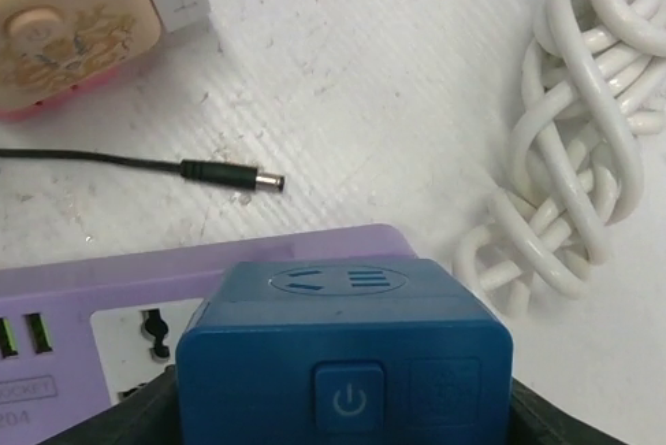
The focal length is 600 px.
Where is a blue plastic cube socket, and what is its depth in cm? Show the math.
Location: (345, 359)
Edge pixels: (185, 442), (506, 426)
Apparent span = sqrt((506 - 185)^2 + (442 - 426)^2) = 321 px
Actual span: about 5.5 cm
Depth = focal length * actual span / apparent span = 600 * 5.5 / 321 = 10.3 cm
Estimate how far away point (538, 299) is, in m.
0.23
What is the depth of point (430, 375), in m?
0.10
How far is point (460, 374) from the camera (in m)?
0.10
